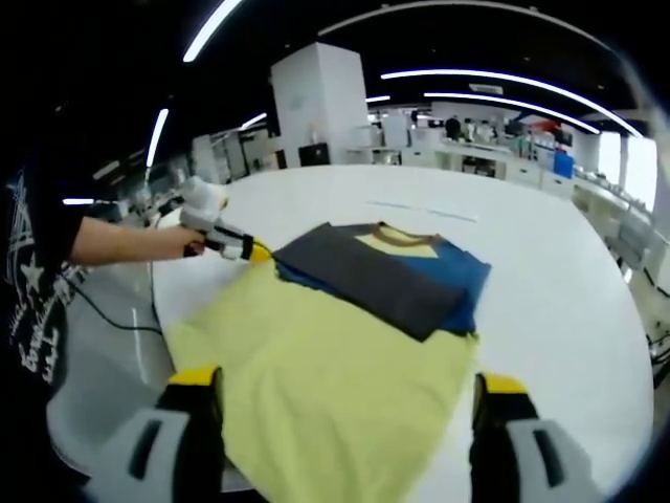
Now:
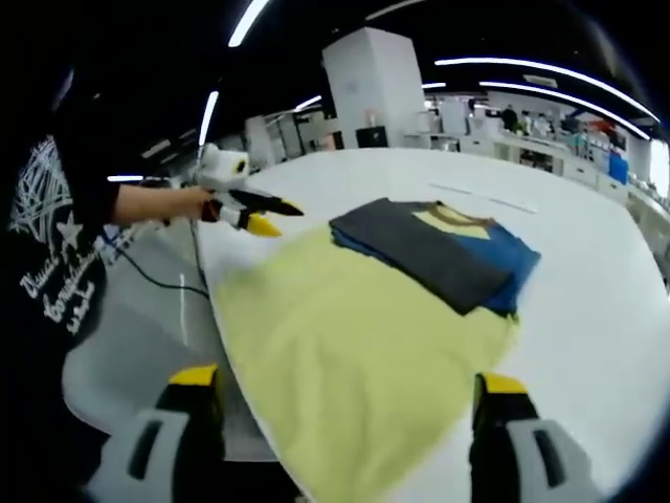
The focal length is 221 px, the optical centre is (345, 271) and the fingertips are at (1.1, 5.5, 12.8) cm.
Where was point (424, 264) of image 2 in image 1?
[374, 292]
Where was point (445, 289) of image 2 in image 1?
[399, 317]
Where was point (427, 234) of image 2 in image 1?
[374, 259]
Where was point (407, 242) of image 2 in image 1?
[354, 271]
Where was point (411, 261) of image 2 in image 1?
[361, 291]
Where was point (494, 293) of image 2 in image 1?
[450, 314]
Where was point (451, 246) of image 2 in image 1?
[400, 270]
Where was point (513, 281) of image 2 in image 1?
[468, 298]
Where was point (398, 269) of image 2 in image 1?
[347, 301]
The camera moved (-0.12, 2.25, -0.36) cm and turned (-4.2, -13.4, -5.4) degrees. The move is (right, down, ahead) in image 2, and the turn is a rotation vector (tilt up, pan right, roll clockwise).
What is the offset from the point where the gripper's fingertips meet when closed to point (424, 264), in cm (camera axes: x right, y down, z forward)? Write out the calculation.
Same point in image 1: (374, 292)
Lens distortion: small
Without the rotation = (374, 292) rotated by (4.2, 13.4, 5.4) degrees = (427, 282)
Shift in y = 282 - 264 = 18 px
Pixels from centre = 282 - 271 = 11 px
Depth = (focal length * move down - pixels from centre * move ahead) / shift = (221 * 2.25 - 11 * (-0.36)) / 18 = (497.25 - (-3.96)) / 18 = 501.21 / 18 = 27.8 cm
Right of the camera ≈ 10.5 cm
Down from the camera ≈ -0.9 cm
Offset = (right, down, depth) - fingertips = (10.5, -0.9, 27.8) - (1.1, 5.5, 12.8) = (9.4, -6.4, 15.0) cm
Between the fingers? no
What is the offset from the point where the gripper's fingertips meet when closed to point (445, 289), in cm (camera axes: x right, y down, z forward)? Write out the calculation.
Same point in image 1: (399, 317)
Lens distortion: small
Without the rotation = (399, 317) rotated by (4.2, 13.4, 5.4) degrees = (453, 311)
Shift in y = 311 - 289 = 22 px
Pixels from centre = 311 - 271 = 40 px
Depth = (focal length * move down - pixels from centre * move ahead) / shift = (221 * 2.25 - 40 * (-0.36)) / 22 = (497.25 - (-14.4)) / 22 = 511.65 / 22 = 23.3 cm
Right of the camera ≈ 11.4 cm
Down from the camera ≈ 2.1 cm
Offset = (right, down, depth) - fingertips = (11.4, 2.1, 23.3) - (1.1, 5.5, 12.8) = (10.3, -3.4, 10.5) cm
Between the fingers? no
